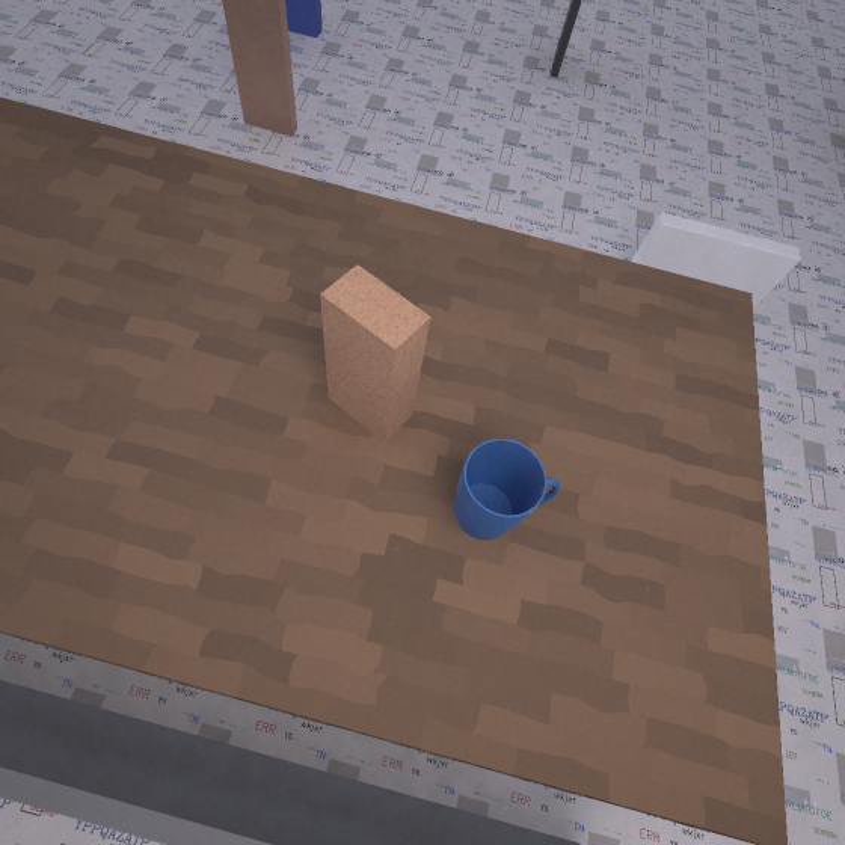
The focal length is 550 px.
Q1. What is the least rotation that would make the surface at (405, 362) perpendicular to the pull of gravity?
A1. approximately 90 degrees

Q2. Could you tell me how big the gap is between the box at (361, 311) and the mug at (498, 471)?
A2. approximately 12.1 cm

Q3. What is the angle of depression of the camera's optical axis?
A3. approximately 61 degrees

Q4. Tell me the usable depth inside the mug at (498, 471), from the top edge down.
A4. approximately 12.1 cm

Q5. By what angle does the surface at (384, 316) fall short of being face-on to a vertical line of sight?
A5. approximately 0 degrees

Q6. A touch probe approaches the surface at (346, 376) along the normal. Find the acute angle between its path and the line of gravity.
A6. approximately 90 degrees

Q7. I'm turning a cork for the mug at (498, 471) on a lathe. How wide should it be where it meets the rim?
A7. approximately 9.5 cm

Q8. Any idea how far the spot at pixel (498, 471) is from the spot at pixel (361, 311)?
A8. approximately 28.8 cm

